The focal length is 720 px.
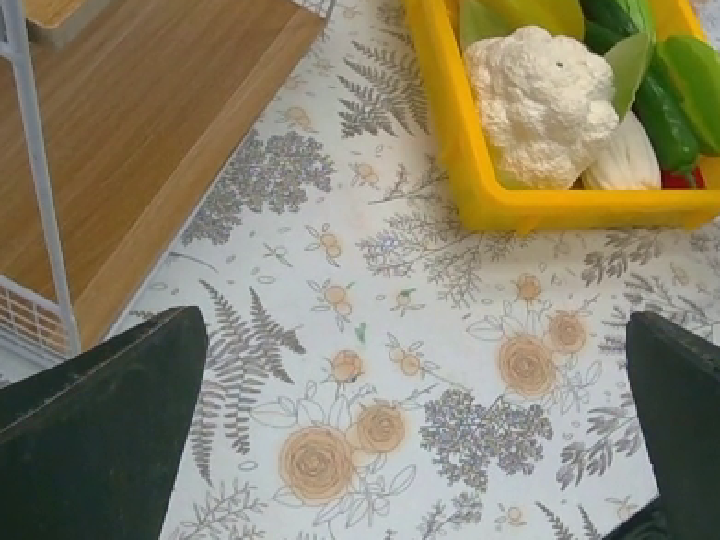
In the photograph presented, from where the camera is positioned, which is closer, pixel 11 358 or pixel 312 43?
pixel 11 358

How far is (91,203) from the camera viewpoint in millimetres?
403

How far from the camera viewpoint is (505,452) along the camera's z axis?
1.381 ft

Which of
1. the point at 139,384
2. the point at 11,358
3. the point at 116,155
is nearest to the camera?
the point at 139,384

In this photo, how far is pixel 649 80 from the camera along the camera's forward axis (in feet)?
1.69

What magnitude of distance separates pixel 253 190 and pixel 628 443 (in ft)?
0.93

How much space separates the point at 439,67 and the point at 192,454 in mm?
291

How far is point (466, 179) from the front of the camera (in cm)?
46.0

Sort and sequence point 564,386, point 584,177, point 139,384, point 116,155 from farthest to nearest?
point 584,177 > point 564,386 > point 116,155 > point 139,384

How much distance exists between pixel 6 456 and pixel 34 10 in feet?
0.39

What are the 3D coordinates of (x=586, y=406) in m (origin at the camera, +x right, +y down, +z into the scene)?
(0.143, 0.086, 0.450)

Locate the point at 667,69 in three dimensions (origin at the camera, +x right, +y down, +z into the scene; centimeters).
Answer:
(22.9, -15.0, 51.5)

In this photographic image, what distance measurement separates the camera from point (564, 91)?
1.452 ft

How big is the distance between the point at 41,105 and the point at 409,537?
31.5 cm

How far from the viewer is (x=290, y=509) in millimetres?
376

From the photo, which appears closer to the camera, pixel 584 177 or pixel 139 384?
pixel 139 384

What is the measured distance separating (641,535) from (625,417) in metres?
0.07

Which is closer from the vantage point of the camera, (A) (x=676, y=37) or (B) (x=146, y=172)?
(B) (x=146, y=172)

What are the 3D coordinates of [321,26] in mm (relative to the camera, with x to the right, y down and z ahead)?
(-27, -173, 510)

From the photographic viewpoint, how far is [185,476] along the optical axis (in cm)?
36.9

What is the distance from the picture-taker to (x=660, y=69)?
20.35 inches

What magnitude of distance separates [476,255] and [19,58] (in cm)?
34.5

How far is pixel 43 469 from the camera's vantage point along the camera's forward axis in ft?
0.30
